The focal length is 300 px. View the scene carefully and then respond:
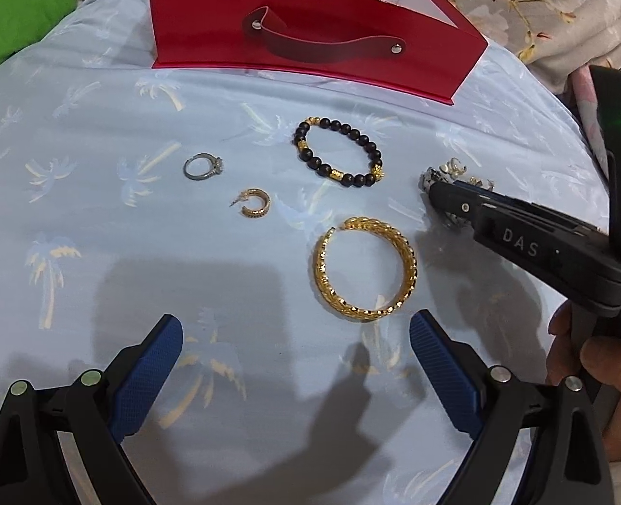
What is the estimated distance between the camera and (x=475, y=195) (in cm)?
15.5

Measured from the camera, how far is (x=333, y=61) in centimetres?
21.2

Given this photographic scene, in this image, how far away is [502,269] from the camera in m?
0.18

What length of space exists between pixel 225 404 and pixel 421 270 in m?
0.13

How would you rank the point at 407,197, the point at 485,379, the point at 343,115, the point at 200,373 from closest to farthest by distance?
1. the point at 485,379
2. the point at 200,373
3. the point at 407,197
4. the point at 343,115

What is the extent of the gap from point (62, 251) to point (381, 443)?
0.632ft

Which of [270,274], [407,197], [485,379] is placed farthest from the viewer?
[407,197]

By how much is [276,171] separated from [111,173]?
0.353 ft

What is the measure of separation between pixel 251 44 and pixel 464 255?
24.4cm

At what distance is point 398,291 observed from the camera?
0.518 ft

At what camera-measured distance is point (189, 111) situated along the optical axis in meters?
0.18

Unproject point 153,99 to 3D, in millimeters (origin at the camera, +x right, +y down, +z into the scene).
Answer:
(-120, -117, 183)

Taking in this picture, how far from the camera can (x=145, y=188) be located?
0.498 feet

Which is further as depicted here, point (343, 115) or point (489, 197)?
point (343, 115)

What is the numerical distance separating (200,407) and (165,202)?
10.9 centimetres

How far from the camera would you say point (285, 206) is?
167mm

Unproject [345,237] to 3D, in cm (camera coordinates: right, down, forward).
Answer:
(2.0, -0.8, 16.7)

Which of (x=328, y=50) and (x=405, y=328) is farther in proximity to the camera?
(x=328, y=50)

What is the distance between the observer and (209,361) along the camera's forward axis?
0.395 feet

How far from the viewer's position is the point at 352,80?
256 mm

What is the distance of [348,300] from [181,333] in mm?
82

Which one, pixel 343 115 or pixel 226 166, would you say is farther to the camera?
pixel 343 115

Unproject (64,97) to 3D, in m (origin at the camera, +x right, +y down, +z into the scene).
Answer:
(-0.221, -0.135, 0.169)
